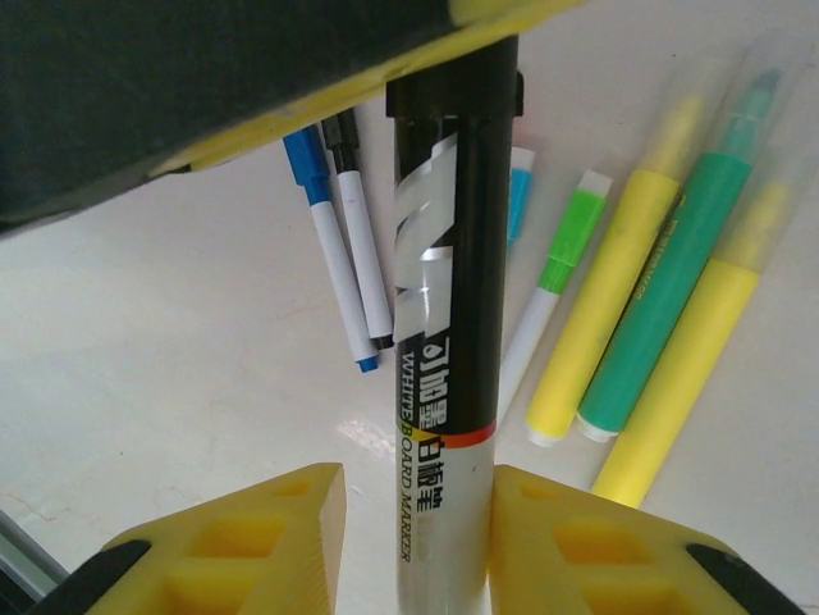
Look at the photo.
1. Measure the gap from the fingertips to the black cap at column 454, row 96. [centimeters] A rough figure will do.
7 centimeters
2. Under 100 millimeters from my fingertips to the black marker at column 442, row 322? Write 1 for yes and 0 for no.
1
